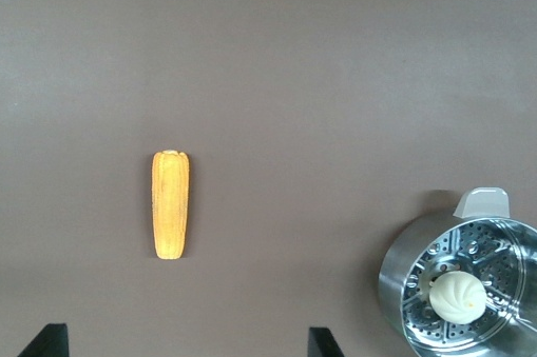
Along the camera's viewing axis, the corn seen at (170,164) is 55.3 cm out.
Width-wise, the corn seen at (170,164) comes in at 4.8 cm.
